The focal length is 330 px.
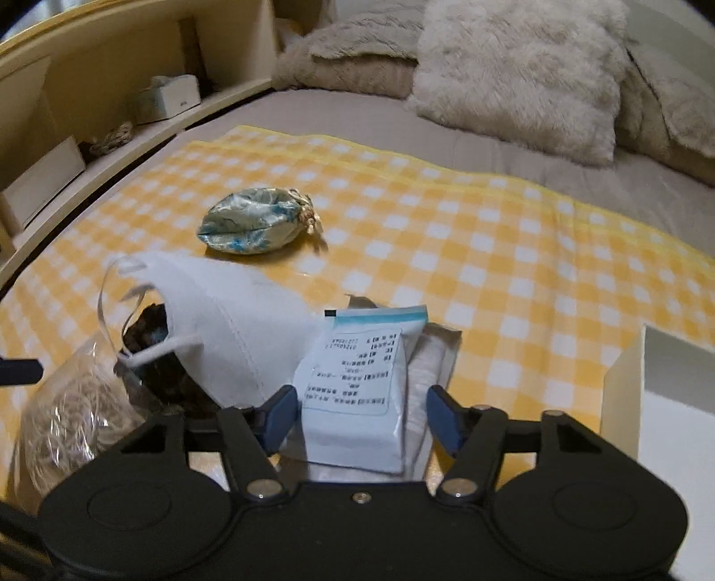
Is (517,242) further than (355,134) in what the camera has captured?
No

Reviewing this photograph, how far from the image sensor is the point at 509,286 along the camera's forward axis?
0.230 meters

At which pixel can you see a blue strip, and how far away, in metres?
(357, 393), 0.154 metres

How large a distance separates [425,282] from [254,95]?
0.660 metres

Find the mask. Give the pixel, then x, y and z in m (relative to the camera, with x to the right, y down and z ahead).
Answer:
(232, 322), at (-0.066, 0.006, 0.157)

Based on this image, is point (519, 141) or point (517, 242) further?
point (519, 141)

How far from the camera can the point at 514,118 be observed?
387 mm

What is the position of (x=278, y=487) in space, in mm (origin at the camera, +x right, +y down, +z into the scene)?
(-16, 33, 55)

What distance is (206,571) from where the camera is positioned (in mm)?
33

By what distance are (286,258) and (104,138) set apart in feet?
1.717

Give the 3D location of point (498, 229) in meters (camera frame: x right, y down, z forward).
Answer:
(0.118, -0.072, 0.271)

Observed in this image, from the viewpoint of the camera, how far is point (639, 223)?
0.884ft

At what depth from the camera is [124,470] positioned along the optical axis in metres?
0.051

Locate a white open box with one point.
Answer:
(661, 393)

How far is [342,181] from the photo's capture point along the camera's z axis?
0.333 metres

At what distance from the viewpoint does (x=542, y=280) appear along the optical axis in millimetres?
231

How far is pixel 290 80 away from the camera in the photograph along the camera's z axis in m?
0.599

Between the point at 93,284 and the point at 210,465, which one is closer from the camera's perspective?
the point at 210,465

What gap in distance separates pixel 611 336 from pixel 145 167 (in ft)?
1.938

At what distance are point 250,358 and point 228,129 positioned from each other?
1.551 feet
